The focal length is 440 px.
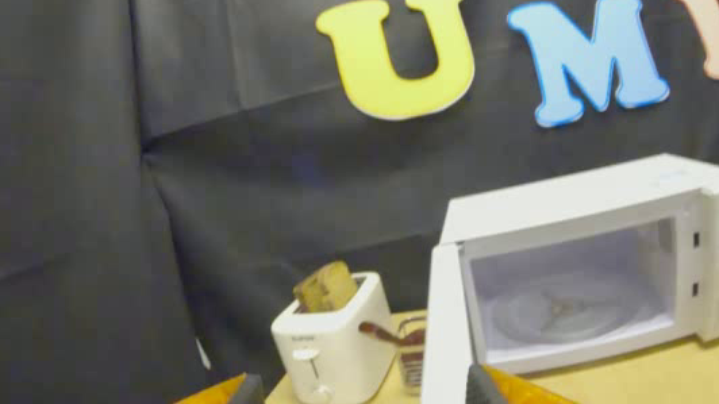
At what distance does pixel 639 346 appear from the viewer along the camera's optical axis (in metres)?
0.50

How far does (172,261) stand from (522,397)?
0.96 meters

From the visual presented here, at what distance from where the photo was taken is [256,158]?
95.0 centimetres

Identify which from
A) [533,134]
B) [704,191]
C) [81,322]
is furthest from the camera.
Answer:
[533,134]

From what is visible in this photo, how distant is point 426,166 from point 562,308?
0.45 meters

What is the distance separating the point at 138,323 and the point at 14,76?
649mm

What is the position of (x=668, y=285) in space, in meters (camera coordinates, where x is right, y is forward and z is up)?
(0.437, 0.489, -0.140)

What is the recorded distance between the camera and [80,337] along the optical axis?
674mm

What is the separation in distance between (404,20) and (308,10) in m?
0.23

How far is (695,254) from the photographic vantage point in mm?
445

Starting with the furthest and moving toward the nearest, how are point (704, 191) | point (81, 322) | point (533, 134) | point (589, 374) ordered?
1. point (533, 134)
2. point (81, 322)
3. point (589, 374)
4. point (704, 191)

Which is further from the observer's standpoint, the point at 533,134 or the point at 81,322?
the point at 533,134

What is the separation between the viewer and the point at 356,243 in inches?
37.10

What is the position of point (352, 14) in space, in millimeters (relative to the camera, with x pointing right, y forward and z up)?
(-17, 922, 497)

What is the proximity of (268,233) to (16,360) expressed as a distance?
24.96 inches

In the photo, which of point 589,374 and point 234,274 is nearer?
point 589,374

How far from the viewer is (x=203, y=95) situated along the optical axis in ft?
3.14

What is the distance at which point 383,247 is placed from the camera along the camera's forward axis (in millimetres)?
935

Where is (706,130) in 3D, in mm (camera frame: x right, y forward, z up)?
(849, 791, 187)

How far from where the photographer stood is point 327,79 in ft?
3.07

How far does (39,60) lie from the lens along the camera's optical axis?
2.283 ft

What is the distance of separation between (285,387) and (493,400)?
68.0 cm

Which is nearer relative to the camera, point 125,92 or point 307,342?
point 307,342
